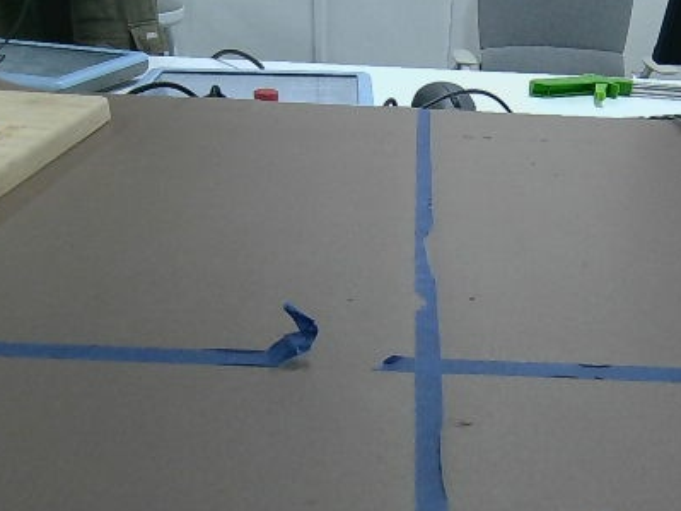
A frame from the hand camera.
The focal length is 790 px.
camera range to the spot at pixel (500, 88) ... 121.4 cm
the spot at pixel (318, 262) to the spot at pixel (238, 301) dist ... 5.4 cm
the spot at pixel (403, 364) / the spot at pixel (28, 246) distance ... 20.7 cm
